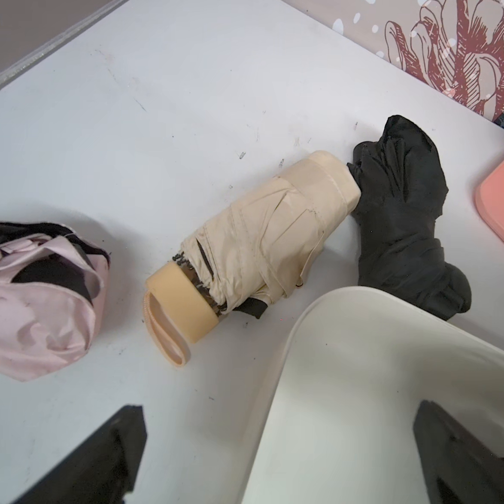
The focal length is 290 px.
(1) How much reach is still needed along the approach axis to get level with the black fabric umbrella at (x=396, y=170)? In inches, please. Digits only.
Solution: 7.5
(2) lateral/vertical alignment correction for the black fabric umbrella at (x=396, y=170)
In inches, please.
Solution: 3.9 to the right, 1.3 up
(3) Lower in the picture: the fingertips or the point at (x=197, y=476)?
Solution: the point at (x=197, y=476)
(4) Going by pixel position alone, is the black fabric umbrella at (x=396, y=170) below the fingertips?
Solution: no
